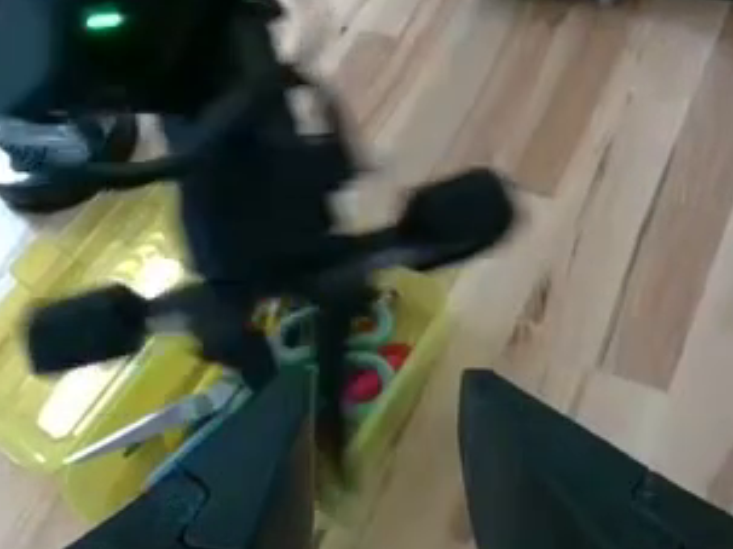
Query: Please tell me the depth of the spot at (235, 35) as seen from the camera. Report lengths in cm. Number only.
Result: 29
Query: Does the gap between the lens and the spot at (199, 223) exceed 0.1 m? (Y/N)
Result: Y
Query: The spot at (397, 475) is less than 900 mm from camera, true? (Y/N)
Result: Y
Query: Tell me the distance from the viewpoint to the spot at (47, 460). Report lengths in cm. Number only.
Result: 47
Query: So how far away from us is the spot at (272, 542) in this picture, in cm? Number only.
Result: 7
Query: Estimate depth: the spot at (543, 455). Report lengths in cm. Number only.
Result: 8
